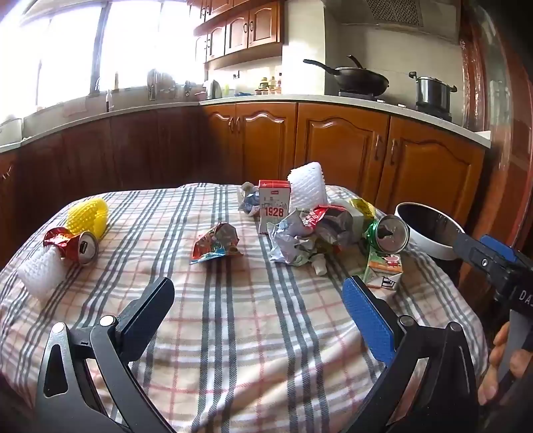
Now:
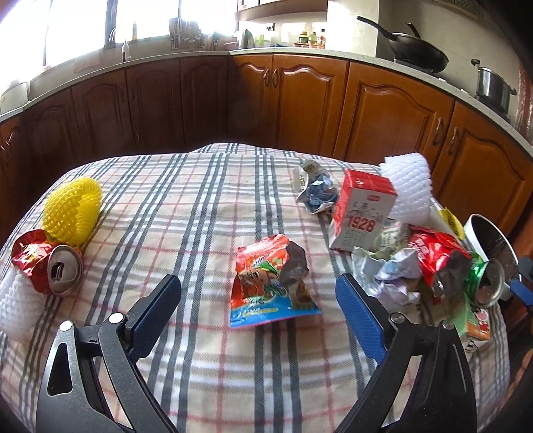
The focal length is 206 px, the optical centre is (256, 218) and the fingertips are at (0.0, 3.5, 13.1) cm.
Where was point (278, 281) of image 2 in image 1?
[216, 238]
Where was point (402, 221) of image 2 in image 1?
[308, 208]
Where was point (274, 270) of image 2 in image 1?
[213, 233]
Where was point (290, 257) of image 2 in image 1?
[221, 226]
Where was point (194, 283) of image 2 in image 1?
[171, 253]
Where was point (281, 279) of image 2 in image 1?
[217, 237]
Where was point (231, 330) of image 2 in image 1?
[191, 273]
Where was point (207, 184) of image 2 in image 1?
[180, 206]
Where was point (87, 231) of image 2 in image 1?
[99, 233]
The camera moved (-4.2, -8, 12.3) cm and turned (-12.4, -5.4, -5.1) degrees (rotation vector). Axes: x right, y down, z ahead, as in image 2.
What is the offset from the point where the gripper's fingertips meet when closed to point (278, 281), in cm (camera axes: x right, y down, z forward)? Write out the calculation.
Match in image 1: (216, 238)
Lens distortion: small
Without the rotation = (216, 238) rotated by (12.4, 5.4, 5.1) degrees = (236, 191)
Disparity in y = 191 - 281 = -90 px
Pixels from centre = 191 - 218 = -27 px
Depth = (focal length · move down - pixels from centre · move ahead) / disparity = (206 · (-8) - (-27) · 12.3) / (-90) = (-1648 - (-332.1)) / (-90) = -1315.9 / (-90) = 14.6 cm
Right of the camera ≈ 1.6 cm
Down from the camera ≈ 4.7 cm
Offset = (right, down, depth) - fingertips = (1.6, 4.7, 14.6) - (0.0, 3.5, 13.1) = (1.6, 1.2, 1.5) cm
Between the fingers? maybe
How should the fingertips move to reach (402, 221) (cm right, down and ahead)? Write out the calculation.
Match in image 1: (308, 208)
Lens distortion: too large to triangulate
Depth by eye ≈ 18.1 cm
Right of the camera ≈ 15.7 cm
Down from the camera ≈ 0.3 cm
Offset = (right, down, depth) - fingertips = (15.7, 0.3, 18.1) - (0.0, 3.5, 13.1) = (15.7, -3.2, 5.0) cm
Between the fingers? no
